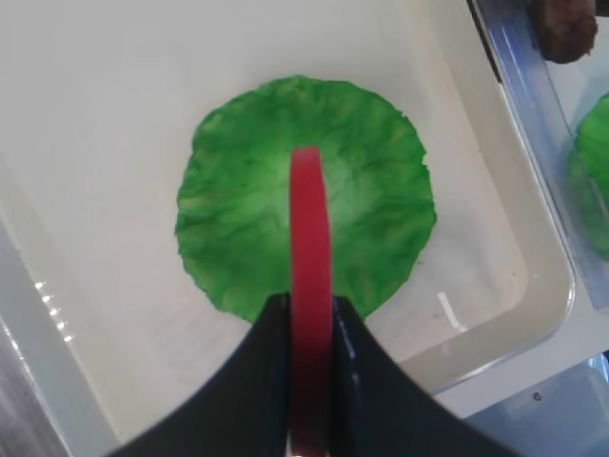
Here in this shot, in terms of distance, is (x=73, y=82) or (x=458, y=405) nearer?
(x=73, y=82)

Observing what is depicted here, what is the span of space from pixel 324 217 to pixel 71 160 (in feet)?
0.570

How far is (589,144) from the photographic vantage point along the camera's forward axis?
235mm

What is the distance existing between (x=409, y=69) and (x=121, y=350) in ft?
0.660

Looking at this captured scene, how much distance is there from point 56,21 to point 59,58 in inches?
0.67

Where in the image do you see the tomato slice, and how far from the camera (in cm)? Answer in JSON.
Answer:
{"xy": [311, 229], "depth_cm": 9.8}

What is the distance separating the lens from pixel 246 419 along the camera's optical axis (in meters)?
0.067

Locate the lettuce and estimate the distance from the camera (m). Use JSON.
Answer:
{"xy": [238, 219], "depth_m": 0.213}

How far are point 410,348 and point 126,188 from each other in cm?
16.7

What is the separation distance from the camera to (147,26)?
22.2 cm

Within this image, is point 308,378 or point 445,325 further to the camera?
point 445,325

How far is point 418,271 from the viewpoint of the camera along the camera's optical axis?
0.799ft

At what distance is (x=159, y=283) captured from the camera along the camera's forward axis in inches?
9.20

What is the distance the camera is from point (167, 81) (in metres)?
0.225

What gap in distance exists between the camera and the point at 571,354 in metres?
0.250

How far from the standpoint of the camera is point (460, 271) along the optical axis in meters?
0.245

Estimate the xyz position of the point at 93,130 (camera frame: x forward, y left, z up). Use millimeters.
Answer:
(226, 102, 37)

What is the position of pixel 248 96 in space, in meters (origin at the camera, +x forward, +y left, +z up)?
(0.209, 0.025, 0.050)

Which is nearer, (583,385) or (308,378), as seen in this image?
(308,378)
